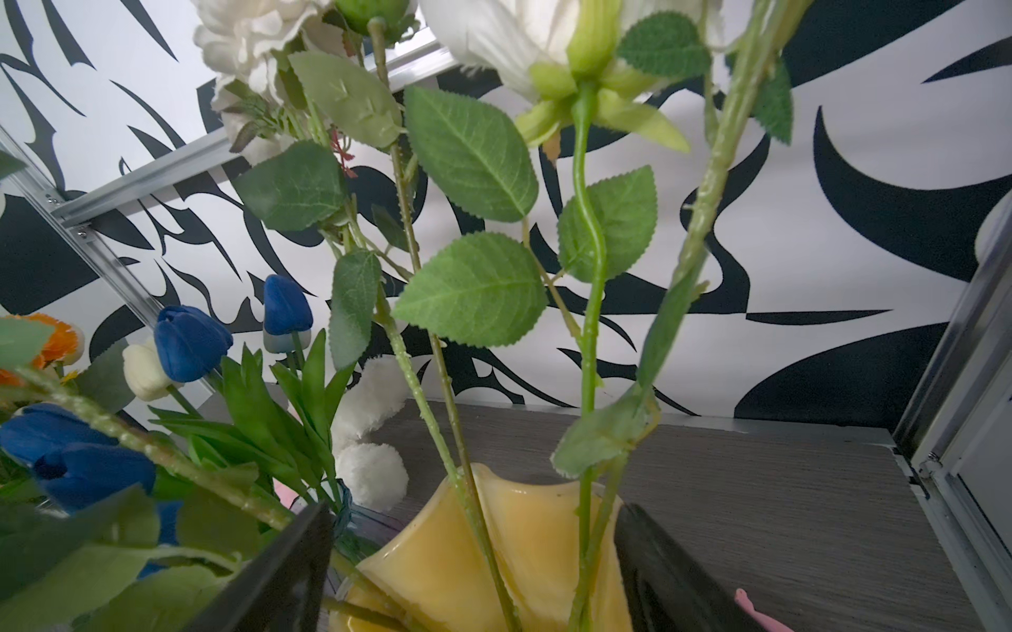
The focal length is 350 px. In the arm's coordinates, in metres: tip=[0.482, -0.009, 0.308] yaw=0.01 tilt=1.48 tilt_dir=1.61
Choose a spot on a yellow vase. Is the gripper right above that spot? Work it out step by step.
Yellow vase: at (540, 527)
Where the gripper would land: below the image
Gap right in the image ≈ 0.001 m
Gap up in the image ≈ 0.041 m
Image right, in the arm's axes = (cos(yaw), sin(yaw)) = (cos(0.01), sin(0.01)) = (1.000, 0.010)
Image up, in the arm's axes = (-sin(yaw), cos(yaw)) = (-0.010, 1.000)
Move = gap right × image right + gap up × image up = 0.001 × (1.000, 0.010) + 0.041 × (-0.010, 1.000) = (0.001, 0.041) m
Target = tip + move = (0.482, -0.009) + (0.001, 0.041) = (0.483, 0.032) m
Length of the move = √(0.001² + 0.041²) = 0.041 m
Lined up (within 0.02 m)? 0.041 ≥ 0.02, so no
